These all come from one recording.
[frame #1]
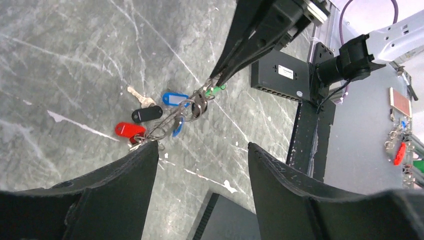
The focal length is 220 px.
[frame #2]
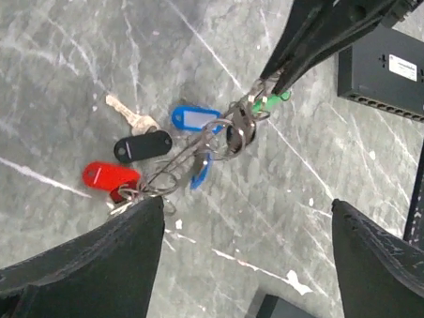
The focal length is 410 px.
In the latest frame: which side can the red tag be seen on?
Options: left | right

left

